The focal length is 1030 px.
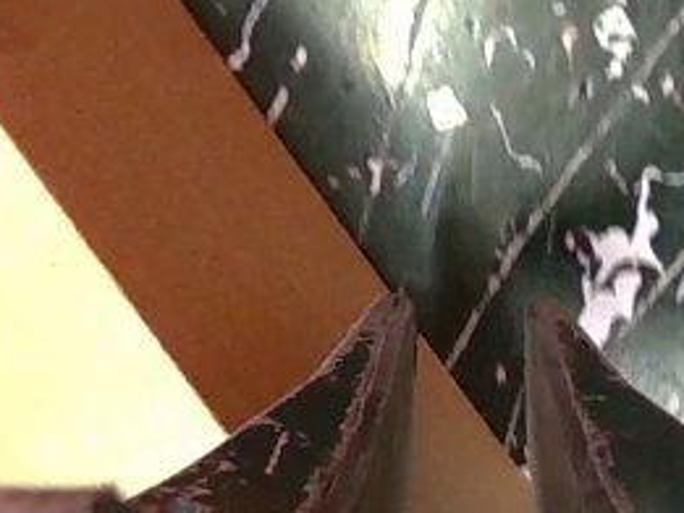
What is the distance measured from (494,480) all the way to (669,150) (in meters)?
0.06

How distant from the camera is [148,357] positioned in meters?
0.14

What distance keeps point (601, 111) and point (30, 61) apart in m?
0.08

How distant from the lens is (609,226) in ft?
0.52

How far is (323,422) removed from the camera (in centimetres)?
9.9

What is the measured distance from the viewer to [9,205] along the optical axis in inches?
5.60

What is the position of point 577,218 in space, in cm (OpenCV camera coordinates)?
(3.7, -0.6, 15.9)

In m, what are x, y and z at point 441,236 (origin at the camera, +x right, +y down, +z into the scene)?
(0.017, -0.003, 0.171)

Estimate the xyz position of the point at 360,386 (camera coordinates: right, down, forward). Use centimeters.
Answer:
(0.2, 1.3, 11.0)

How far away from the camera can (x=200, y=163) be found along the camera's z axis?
16.2 centimetres

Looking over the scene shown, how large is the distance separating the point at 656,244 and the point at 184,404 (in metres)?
0.07

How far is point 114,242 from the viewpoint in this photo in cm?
14.3

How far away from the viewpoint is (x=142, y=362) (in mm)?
143

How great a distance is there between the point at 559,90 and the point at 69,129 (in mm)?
71

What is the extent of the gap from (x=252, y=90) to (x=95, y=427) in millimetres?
61

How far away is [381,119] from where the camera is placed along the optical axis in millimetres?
168

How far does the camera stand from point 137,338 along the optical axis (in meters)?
0.14

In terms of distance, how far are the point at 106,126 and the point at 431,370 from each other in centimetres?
6.6
